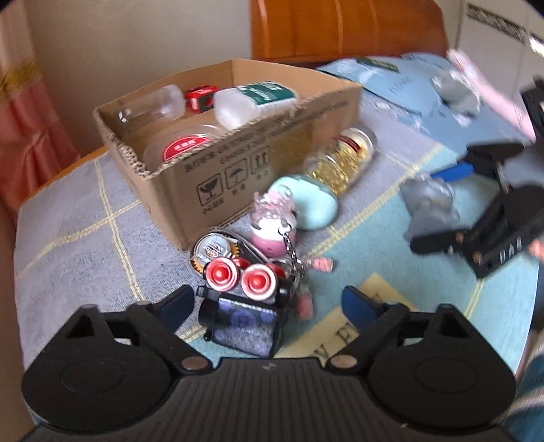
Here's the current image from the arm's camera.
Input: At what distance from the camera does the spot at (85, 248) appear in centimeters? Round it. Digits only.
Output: 19
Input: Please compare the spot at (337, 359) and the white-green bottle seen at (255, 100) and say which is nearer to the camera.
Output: spot at (337, 359)
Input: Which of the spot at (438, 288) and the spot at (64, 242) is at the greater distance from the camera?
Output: spot at (64, 242)
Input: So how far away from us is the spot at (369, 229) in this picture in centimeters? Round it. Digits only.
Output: 20
